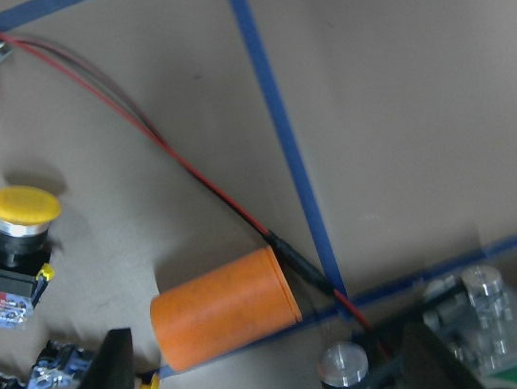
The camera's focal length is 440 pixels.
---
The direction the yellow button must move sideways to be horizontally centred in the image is right.
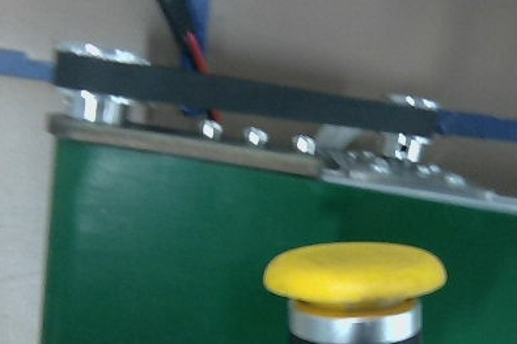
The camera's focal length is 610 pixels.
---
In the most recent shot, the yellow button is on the right.
